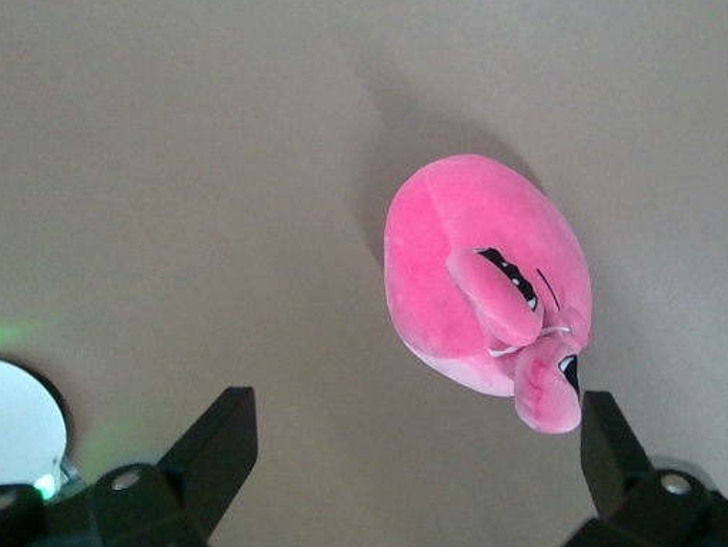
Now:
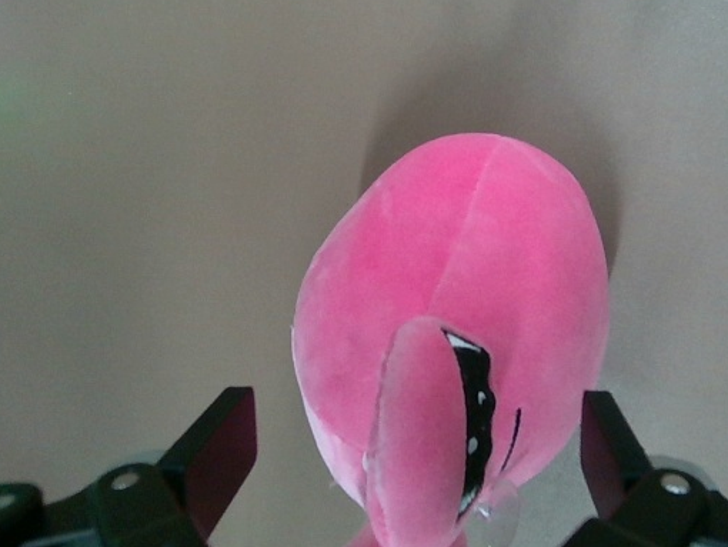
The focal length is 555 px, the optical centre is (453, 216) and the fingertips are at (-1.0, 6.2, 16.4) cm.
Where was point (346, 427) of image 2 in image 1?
[470, 345]
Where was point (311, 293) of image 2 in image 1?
[401, 312]
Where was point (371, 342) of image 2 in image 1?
[447, 297]
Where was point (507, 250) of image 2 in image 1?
[469, 207]
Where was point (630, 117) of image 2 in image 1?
[478, 104]
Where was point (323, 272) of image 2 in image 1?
[398, 297]
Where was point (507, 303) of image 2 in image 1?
[487, 227]
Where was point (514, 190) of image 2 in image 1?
[450, 181]
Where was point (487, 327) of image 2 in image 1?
[488, 242]
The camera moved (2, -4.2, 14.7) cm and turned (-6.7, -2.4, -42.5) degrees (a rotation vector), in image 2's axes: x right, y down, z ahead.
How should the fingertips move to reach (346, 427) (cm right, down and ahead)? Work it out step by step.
Same point in image 1: (470, 345)
Lens distortion: small
With the camera's turn undone = (470, 345) rotated by (6.7, 2.4, 42.5) degrees = (424, 270)
Disparity in y = 270 − 427 = -157 px
Pixels from centre = 270 − 216 = 54 px
Depth = (focal length × move down − pixels from centre × move ahead) / disparity = (555 × (-4.2) − 54 × 14.7) / (-157) = (-2331 − 793.8) / (-157) = -3124.8 / (-157) = 19.9 cm
Right of the camera = (x − centre x) × depth / focal length = (346 − 453) × 19.9 / 555 = -3.8 cm
Down from the camera = (y − centre y) × depth / focal length = (427 − 216) × 19.9 / 555 = 7.6 cm
From the fingertips = (right, down, depth) − fingertips = (-3.8, 7.6, 19.9) − (-1.0, 6.2, 16.4) = (-2.8, 1.4, 3.5) cm
Is that point where the fingertips would close? no
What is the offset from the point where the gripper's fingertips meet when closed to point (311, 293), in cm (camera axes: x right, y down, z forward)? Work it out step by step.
Same point in image 1: (401, 312)
Lens distortion: small
With the camera's turn undone = (401, 312) rotated by (6.7, 2.4, 42.5) degrees = (395, 201)
Disparity in y = 201 − 293 = -92 px
Pixels from centre = 201 − 216 = -15 px
Depth = (focal length × move down − pixels from centre × move ahead) / disparity = (555 × (-4.2) − (-15) × 14.7) / (-92) = (-2331 − (-220.5)) / (-92) = -2110.5 / (-92) = 22.9 cm
Right of the camera = (x − centre x) × depth / focal length = (311 − 453) × 22.9 / 555 = -5.9 cm
Down from the camera = (y − centre y) × depth / focal length = (293 − 216) × 22.9 / 555 = 3.2 cm
From the fingertips = (right, down, depth) − fingertips = (-5.9, 3.2, 22.9) − (-1.0, 6.2, 16.4) = (-4.9, -3.0, 6.5) cm
Is that point where the fingertips would close? no
